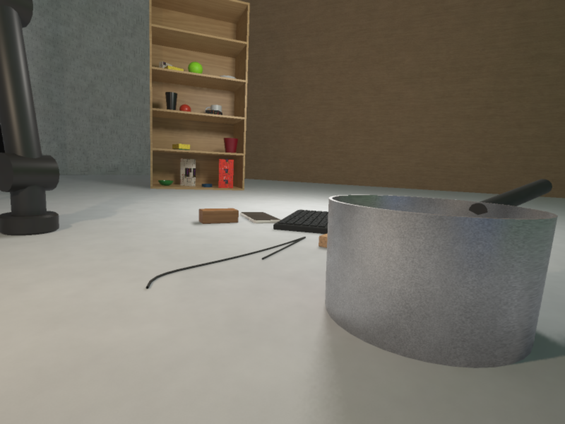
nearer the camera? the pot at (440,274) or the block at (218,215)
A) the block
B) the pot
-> B
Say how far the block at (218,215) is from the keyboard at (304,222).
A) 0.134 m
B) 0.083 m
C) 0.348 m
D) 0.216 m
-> D
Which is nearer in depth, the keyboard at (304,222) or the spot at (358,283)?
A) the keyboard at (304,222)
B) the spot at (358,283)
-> B
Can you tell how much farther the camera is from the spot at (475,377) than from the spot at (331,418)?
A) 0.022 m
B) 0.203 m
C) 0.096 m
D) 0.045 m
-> D
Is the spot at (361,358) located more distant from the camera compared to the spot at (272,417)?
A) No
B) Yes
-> B
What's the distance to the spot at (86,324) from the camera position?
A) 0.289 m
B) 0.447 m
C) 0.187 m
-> A
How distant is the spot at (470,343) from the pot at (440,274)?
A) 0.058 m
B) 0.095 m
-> A
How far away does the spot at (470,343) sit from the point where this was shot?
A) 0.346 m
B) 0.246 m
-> B
